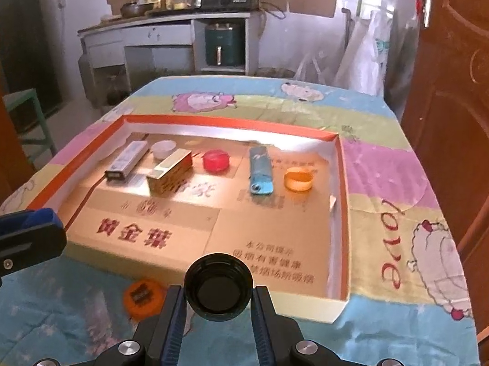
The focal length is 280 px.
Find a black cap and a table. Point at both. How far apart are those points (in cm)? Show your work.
Black cap: at (218, 287), depth ~ 12.3 cm
Table: at (386, 333), depth ~ 17.2 cm
Gap in the image plane ~ 13.6 cm
Depth gap = 17.2 - 12.3 = 4.9 cm
Distance = sqrt(gap in the image plane**2 + depth gap**2) = sqrt(13.6**2 + 4.9**2) = 14.5 cm
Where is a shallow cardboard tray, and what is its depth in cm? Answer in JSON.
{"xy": [226, 132], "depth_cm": 35.3}
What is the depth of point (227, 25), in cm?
141.6
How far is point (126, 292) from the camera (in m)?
0.198
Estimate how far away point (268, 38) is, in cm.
166.5
